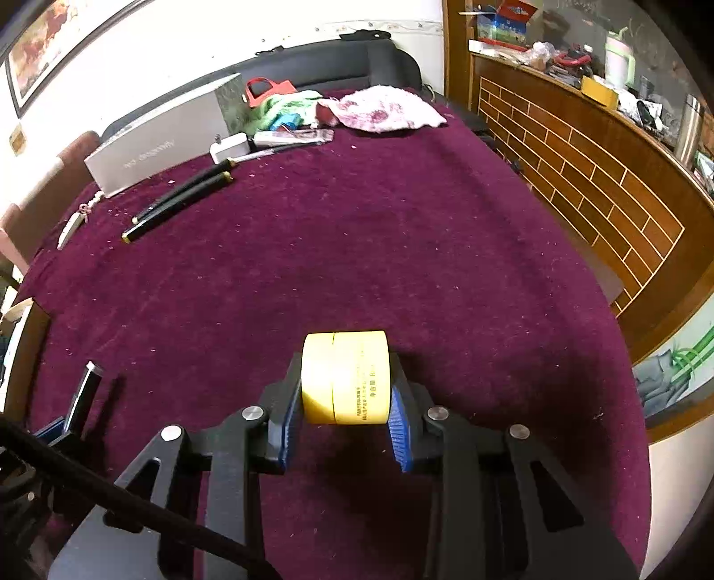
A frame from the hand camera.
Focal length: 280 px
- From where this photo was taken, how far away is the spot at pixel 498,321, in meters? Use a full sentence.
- Looking through the camera, the spot at pixel 498,321 is about 0.143 meters away.
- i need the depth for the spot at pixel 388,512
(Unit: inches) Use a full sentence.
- The spot at pixel 388,512 is at a depth of 3.7 inches.
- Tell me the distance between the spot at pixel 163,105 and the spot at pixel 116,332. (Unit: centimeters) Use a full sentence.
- Measured point to point, the spot at pixel 163,105 and the spot at pixel 116,332 are 50.1 centimeters apart.
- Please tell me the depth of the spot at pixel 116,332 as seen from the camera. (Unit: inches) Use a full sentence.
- The range from the camera to the spot at pixel 116,332 is 6.8 inches.
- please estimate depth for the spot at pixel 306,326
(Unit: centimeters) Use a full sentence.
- From the lens, the spot at pixel 306,326 is about 15.9 centimeters away.
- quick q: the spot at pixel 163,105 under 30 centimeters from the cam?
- No
